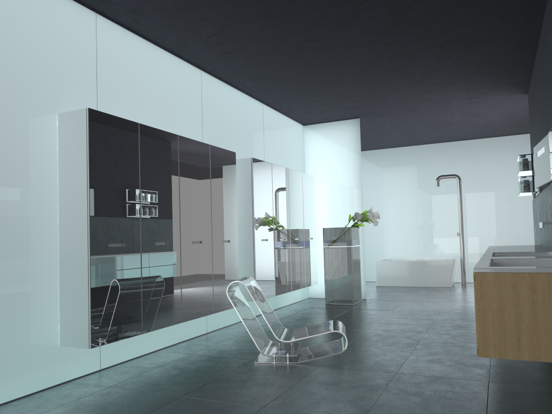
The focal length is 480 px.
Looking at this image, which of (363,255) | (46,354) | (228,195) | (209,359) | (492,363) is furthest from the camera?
(363,255)

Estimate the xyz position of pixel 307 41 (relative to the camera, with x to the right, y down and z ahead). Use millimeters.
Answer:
(399, -2223, 6049)

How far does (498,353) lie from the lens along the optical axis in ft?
9.69

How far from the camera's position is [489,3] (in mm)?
5179

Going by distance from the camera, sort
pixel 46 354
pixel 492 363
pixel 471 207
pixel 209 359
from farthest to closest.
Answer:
pixel 471 207 > pixel 209 359 > pixel 492 363 > pixel 46 354

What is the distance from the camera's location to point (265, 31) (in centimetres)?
572

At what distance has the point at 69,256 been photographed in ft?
14.7

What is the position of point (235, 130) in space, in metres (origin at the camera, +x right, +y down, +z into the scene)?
(-0.66, -1.41, 7.74)

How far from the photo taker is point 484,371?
4503 millimetres

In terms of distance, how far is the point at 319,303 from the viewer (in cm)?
952

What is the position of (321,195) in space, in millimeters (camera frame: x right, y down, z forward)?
(981, -463, 10295)

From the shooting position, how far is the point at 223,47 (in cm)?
615

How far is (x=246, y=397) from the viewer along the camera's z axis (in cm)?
396

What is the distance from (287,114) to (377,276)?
516cm

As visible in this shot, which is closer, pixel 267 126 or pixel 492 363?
pixel 492 363

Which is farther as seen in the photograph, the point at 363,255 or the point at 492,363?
the point at 363,255

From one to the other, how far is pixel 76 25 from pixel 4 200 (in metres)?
2.00

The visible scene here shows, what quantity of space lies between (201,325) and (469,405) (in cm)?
390

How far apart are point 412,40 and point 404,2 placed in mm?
1059

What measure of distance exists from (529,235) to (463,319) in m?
6.02

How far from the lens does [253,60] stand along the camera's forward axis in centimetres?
664

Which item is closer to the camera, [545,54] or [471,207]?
[545,54]

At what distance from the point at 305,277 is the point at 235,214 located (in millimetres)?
2859
